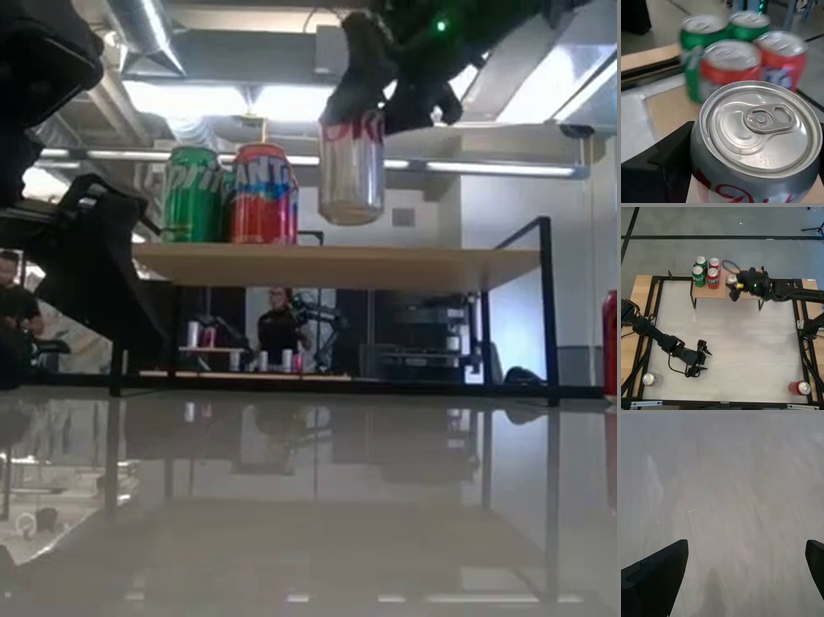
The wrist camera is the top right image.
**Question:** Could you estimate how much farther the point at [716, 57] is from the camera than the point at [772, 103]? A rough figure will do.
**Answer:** Something like 0.09 meters.

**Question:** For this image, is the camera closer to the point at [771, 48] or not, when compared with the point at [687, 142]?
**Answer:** no

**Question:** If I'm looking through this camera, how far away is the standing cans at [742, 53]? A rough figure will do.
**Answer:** The camera is 0.18 meters from the standing cans at [742, 53].

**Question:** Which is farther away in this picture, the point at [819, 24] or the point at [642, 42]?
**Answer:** The point at [819, 24] is the farther one.

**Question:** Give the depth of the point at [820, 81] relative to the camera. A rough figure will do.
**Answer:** About 1.98 meters from the camera.

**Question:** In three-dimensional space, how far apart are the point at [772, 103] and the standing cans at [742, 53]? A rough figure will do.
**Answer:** I'd say 0.11 meters.

